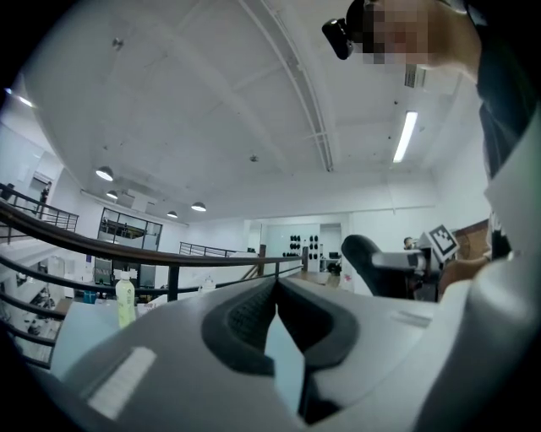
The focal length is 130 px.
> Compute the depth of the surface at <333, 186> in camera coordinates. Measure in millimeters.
3479
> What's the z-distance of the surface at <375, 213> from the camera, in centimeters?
286.7
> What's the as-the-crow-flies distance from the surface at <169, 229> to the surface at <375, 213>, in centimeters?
934.6
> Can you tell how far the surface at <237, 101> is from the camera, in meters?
1.914
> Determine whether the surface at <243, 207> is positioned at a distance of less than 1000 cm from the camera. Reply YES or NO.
YES.
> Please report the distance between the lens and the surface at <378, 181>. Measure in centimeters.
290.6
